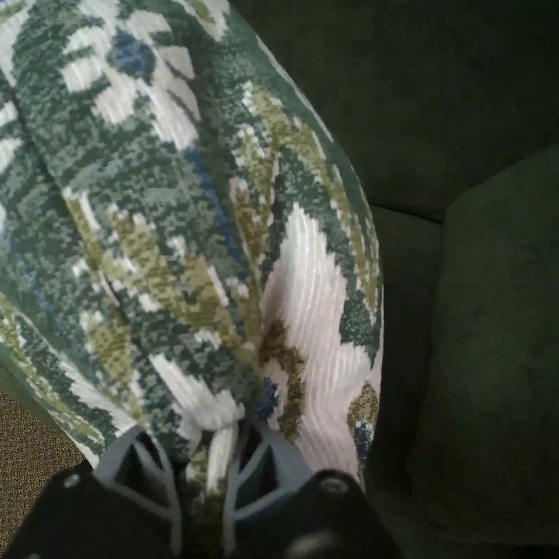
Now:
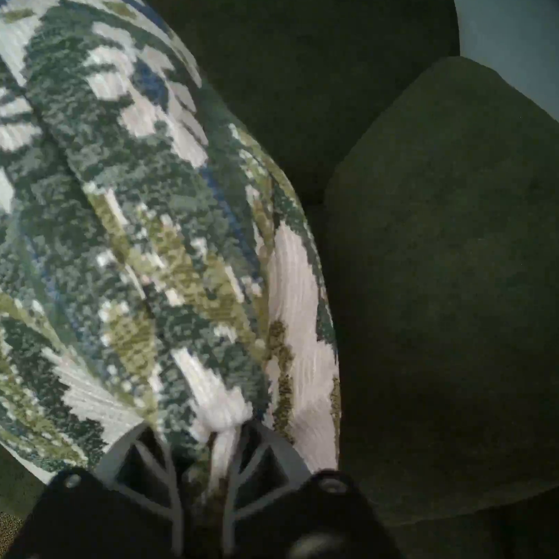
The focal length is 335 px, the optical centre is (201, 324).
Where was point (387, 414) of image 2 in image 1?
[493, 431]
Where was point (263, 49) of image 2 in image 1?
[430, 55]
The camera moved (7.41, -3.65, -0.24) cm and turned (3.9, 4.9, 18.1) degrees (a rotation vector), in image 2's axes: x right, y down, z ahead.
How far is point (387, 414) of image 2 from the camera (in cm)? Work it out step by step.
Same point in image 1: (493, 431)
Lens distortion: too large to triangulate
Estimated depth ≈ 21.5 cm
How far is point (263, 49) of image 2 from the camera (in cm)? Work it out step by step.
Same point in image 1: (430, 55)
Lens distortion: too large to triangulate
Estimated depth ≈ 44.5 cm
